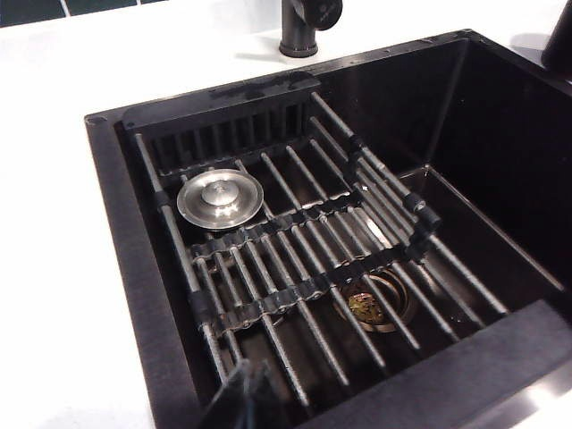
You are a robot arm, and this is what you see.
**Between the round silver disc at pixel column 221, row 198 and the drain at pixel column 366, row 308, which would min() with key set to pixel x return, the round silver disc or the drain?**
the round silver disc

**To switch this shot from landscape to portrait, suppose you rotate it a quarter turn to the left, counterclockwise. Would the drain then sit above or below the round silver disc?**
above

